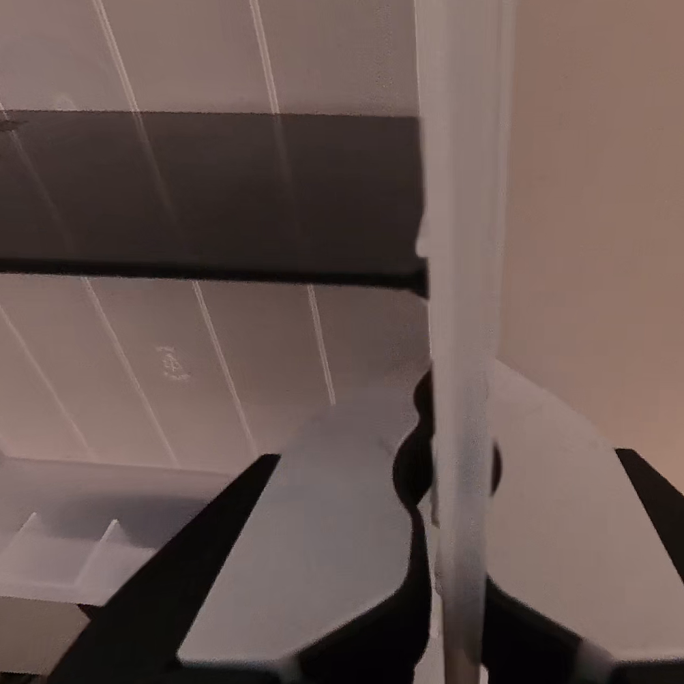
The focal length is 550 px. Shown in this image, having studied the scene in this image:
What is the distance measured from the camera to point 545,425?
96mm

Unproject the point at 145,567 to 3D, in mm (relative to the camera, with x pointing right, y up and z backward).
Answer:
(-26, -32, -80)

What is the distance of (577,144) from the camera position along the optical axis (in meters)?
0.125

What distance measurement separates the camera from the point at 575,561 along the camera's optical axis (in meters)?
0.068

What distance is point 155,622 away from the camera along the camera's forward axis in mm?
71

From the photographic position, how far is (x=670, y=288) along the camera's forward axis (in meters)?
0.136

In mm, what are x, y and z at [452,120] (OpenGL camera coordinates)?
(10, 19, -49)

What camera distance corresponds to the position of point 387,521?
81mm

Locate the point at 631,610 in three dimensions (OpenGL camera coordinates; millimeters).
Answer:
(36, -34, -60)

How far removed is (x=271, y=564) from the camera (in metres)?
0.076

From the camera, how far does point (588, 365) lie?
0.515 ft

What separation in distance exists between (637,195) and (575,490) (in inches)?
3.29

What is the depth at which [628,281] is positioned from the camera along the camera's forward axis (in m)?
0.139

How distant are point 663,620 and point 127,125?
0.147 m
